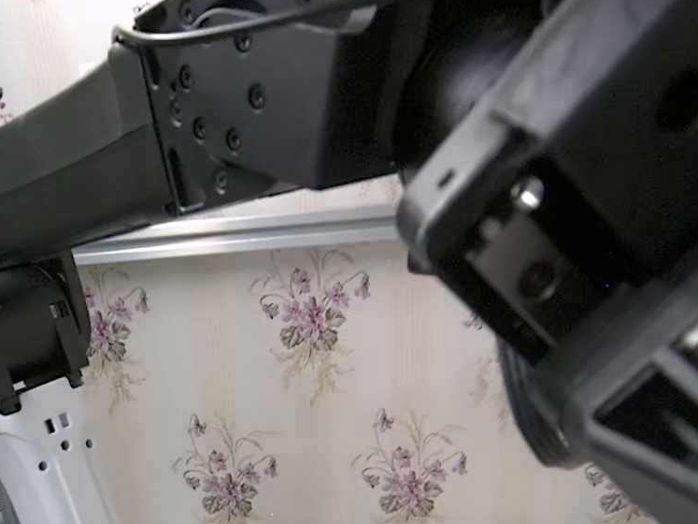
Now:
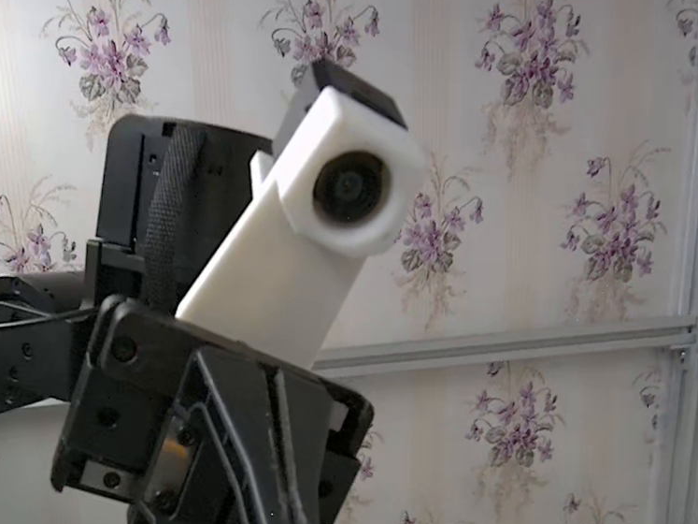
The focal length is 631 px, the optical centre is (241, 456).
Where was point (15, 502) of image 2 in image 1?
[169, 359]
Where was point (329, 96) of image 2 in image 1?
moved
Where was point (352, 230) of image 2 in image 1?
moved
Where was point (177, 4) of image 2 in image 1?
out of view
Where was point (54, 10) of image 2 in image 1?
out of view
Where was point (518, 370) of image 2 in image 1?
out of view
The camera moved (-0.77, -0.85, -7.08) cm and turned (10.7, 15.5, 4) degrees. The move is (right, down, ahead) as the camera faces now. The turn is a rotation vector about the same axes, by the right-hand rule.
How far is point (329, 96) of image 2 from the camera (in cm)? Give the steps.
In image 1: it moved, so can't triangulate
Estimated depth ≈ 15.5 cm
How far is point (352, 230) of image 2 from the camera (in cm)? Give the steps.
In image 1: it moved, so can't triangulate
Estimated depth ≈ 17.5 cm
